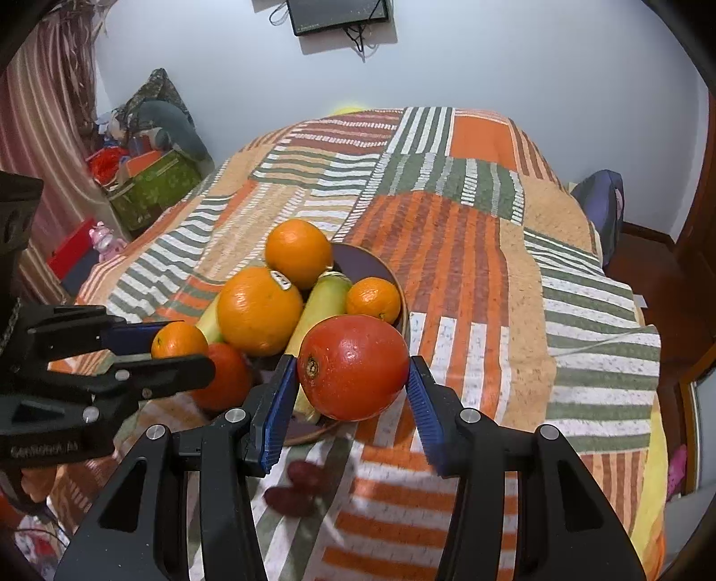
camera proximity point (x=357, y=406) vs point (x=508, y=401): point (x=357, y=406)
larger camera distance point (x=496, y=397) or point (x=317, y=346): point (x=496, y=397)
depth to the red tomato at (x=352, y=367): 4 inches
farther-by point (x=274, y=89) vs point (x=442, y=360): 32 inches
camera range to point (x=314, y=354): 4 inches
